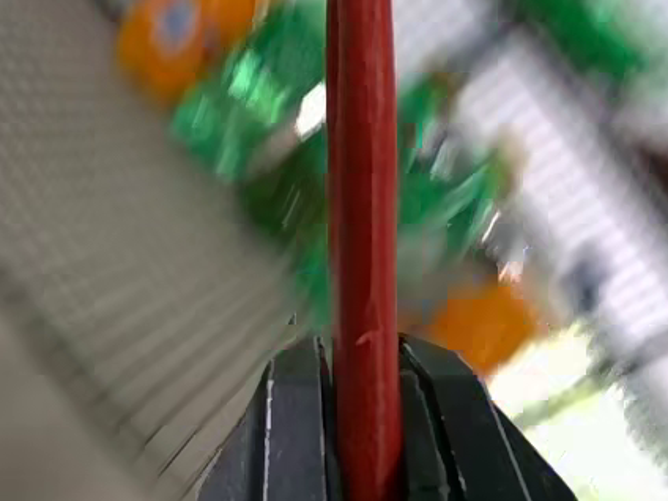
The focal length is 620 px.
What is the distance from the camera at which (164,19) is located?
1.271 feet

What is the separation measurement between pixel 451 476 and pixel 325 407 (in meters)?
0.017

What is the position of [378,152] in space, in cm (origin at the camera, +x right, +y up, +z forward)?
(0.4, 1.0, 6.5)

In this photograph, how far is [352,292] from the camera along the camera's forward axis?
6.4cm

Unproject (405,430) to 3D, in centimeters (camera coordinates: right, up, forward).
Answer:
(0.8, -2.0, 6.7)

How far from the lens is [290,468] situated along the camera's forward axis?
0.062m

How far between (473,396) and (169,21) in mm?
371

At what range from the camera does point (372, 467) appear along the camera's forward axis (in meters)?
0.062

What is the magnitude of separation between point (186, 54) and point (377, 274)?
360mm

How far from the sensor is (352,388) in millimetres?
63

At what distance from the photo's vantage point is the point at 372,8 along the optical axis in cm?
6.7

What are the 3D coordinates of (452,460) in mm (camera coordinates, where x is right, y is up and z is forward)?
(12, -22, 64)

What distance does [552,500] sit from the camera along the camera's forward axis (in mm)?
61

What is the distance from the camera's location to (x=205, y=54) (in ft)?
1.272

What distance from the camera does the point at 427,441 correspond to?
0.217 feet
